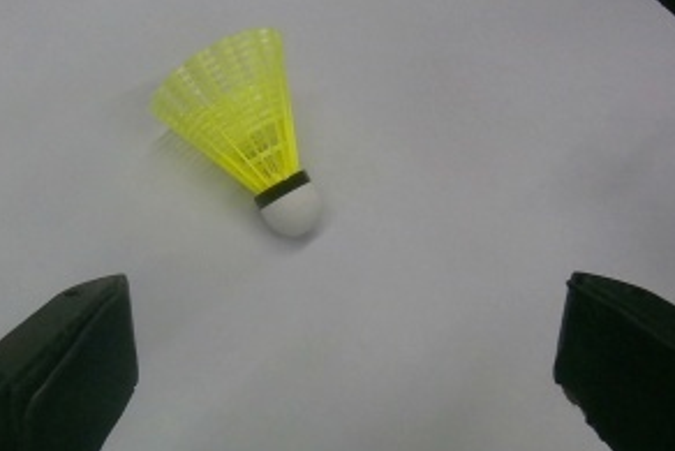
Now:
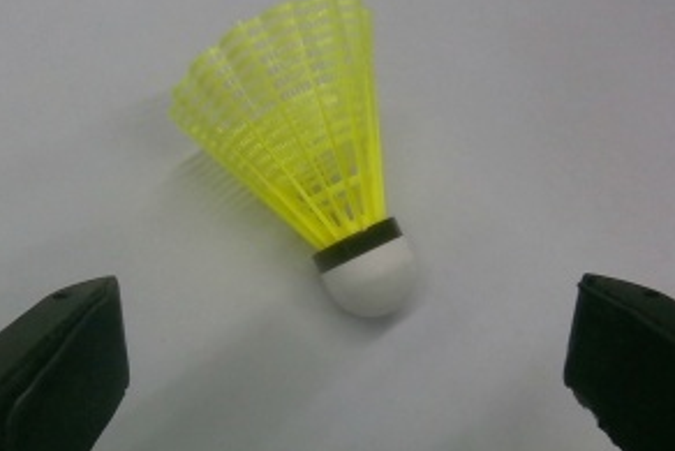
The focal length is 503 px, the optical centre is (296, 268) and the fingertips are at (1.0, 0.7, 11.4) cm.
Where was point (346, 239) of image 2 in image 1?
[274, 185]
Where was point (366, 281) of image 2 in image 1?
[289, 212]
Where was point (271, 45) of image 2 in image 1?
[217, 65]
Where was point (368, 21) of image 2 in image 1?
[280, 43]
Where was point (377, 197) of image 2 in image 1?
[293, 157]
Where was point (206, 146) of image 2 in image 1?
[176, 129]
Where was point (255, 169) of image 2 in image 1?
[212, 144]
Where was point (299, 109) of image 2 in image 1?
[238, 104]
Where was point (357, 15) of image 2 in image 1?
[271, 40]
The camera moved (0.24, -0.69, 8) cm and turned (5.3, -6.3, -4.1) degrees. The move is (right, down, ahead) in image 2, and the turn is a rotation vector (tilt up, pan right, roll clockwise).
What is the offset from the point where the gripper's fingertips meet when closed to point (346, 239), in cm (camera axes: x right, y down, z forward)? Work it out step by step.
Match in image 1: (274, 185)
Lens distortion: small, but the shift is too small to rely on once the turn is undone
Depth by eye: about 13.5 cm
Right of the camera = (x - centre x) * depth / focal length = (346 - 296) * 13.5 / 503 = 1.3 cm
Down from the camera = (y - centre y) * depth / focal length = (239 - 268) * 13.5 / 503 = -0.8 cm
Offset = (right, down, depth) - fingertips = (1.3, -0.8, 13.5) - (1.0, 0.7, 11.4) = (0.3, -1.5, 2.1) cm
Between the fingers? no
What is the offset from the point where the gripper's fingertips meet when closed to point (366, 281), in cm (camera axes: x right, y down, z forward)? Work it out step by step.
Match in image 1: (289, 212)
Lens distortion: small
With the camera's turn undone = (289, 212) rotated by (-5.3, 6.3, 4.1) degrees = (347, 260)
Disparity in y = 260 - 281 = -21 px
Pixels from centre = 260 - 268 = -8 px
Depth = (focal length * move down - pixels from centre * move ahead) / disparity = (503 * (-0.69) - (-8) * 8) / (-21) = (-347.07 - (-64)) / (-21) = -283.07 / (-21) = 13.5 cm
Right of the camera = (x - centre x) * depth / focal length = (366 - 296) * 13.5 / 503 = 1.9 cm
Down from the camera = (y - centre y) * depth / focal length = (281 - 268) * 13.5 / 503 = 0.3 cm
Offset = (right, down, depth) - fingertips = (1.9, 0.3, 13.5) - (1.0, 0.7, 11.4) = (0.9, -0.4, 2.1) cm
Between the fingers? no
